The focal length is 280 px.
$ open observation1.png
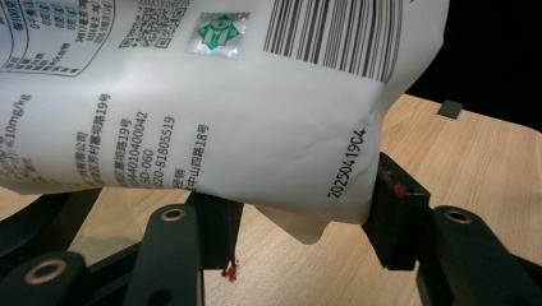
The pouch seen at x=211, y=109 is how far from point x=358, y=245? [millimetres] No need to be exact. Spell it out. one hundred fifty-three millimetres
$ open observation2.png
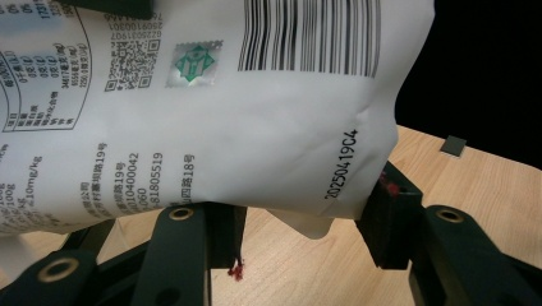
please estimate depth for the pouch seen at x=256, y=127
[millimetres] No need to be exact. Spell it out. fifty-eight millimetres
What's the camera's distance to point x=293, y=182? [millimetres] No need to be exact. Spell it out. sixty-one millimetres
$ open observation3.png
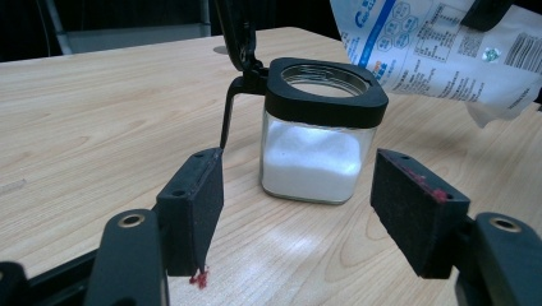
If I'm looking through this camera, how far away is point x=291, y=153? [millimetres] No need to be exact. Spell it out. one hundred eighty-one millimetres
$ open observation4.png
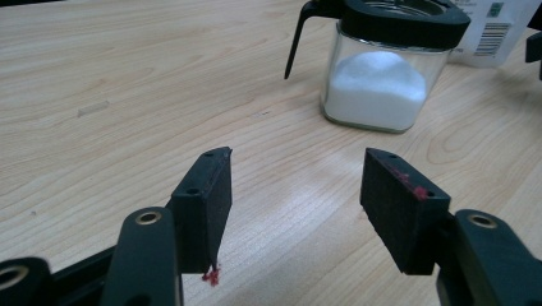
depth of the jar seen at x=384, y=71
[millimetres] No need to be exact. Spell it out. one hundred eighty millimetres
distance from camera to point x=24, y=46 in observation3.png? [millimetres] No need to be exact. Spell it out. one thousand three hundred twenty-seven millimetres
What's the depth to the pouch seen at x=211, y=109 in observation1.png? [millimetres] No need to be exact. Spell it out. fifty-eight millimetres
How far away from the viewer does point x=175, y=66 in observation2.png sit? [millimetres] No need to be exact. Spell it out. sixty-three millimetres
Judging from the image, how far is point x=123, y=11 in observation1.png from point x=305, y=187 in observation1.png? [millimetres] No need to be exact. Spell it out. fifty-nine millimetres
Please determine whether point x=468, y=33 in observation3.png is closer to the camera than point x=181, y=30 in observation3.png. yes
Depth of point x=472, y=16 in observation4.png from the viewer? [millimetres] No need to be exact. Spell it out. two hundred sixty-eight millimetres
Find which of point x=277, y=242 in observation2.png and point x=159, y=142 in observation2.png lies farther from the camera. point x=277, y=242 in observation2.png
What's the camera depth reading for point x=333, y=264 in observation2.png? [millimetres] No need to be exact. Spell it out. one hundred ninety-four millimetres
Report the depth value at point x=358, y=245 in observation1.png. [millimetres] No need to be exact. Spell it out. one hundred seventy-seven millimetres
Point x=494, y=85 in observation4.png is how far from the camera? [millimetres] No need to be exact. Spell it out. two hundred seventy-eight millimetres
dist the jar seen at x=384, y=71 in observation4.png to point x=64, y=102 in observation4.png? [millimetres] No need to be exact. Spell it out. two hundred thirty-five millimetres
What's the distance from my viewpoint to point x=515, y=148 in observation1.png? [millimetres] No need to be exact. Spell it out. two hundred seventy millimetres
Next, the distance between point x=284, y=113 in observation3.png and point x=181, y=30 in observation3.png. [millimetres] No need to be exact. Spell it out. one thousand six hundred eighty-seven millimetres
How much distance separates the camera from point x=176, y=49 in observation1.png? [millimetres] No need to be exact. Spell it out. sixty-one millimetres
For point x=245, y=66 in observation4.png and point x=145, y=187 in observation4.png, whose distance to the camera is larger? point x=245, y=66 in observation4.png
